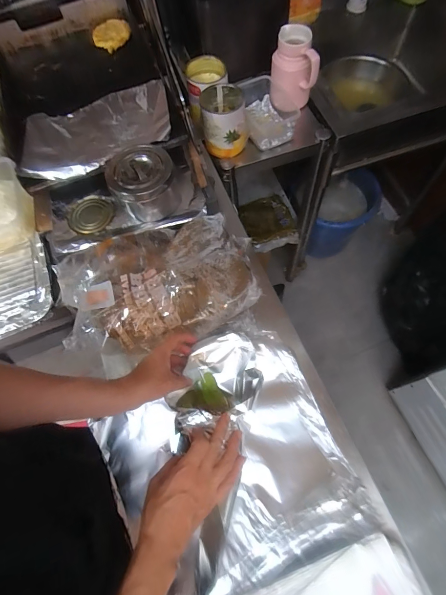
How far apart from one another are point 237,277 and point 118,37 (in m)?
0.624

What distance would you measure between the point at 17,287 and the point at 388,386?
4.027 ft

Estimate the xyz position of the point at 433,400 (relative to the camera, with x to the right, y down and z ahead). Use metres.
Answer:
(0.641, 0.315, 0.958)

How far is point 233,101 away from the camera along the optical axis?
73.6 cm

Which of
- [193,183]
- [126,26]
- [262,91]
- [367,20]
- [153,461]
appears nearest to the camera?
[153,461]

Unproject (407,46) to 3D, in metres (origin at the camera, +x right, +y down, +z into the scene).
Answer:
(0.593, -0.804, 1.026)

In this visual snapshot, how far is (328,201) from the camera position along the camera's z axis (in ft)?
4.172

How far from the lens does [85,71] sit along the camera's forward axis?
72.0cm

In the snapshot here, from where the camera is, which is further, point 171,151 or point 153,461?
point 171,151

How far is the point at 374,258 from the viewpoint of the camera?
4.764 ft

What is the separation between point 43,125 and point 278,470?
0.768 meters

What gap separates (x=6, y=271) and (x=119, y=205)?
276 mm

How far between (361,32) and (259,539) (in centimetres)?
134.3

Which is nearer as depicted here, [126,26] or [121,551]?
[121,551]

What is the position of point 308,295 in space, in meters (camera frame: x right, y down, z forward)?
(0.384, -0.007, 1.431)

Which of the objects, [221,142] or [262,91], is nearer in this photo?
[221,142]

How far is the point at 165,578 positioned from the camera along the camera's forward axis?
0.354 meters

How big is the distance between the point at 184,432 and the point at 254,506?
160mm

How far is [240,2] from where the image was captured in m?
0.702

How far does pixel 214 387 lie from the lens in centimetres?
55.0

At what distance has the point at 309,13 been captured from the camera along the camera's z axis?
2.926 feet

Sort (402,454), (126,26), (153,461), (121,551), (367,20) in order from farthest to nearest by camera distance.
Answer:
(402,454), (367,20), (126,26), (153,461), (121,551)

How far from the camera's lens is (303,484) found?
0.486 meters
